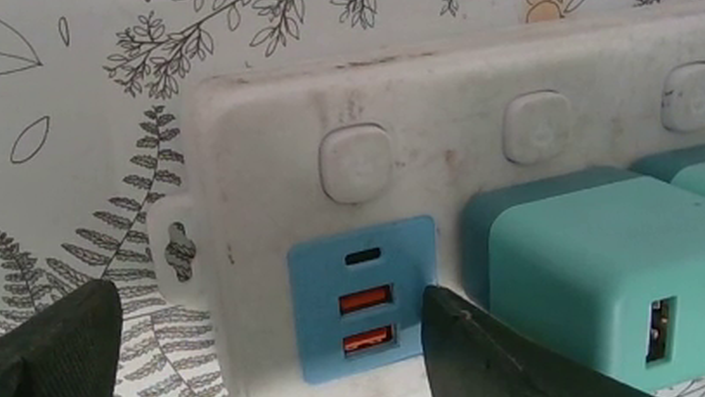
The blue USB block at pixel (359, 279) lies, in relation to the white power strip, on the left side of it in the image.
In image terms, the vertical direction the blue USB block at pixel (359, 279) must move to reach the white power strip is up.
